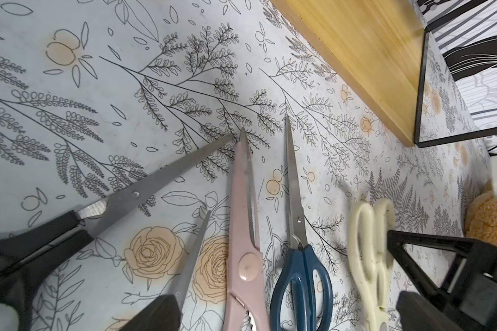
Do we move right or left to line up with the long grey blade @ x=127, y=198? Easy: left.
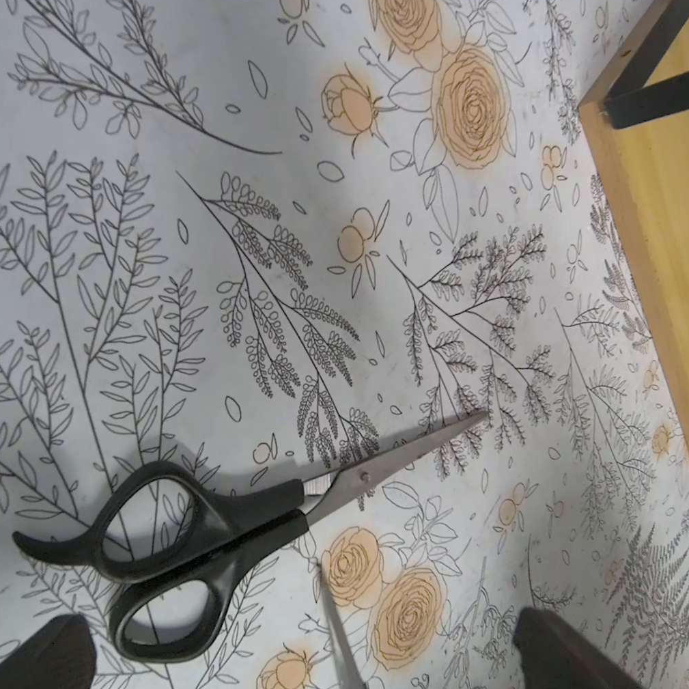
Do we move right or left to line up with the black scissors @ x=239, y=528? Easy: left.
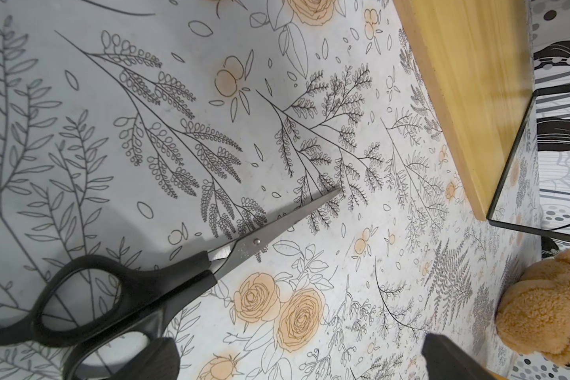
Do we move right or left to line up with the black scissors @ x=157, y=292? Easy: left.
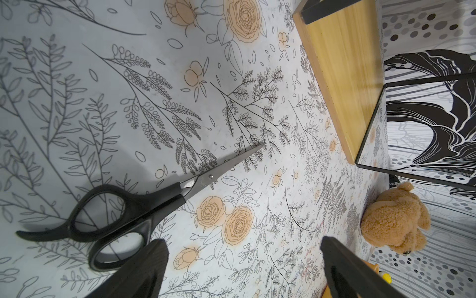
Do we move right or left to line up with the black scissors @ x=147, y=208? Easy: left.
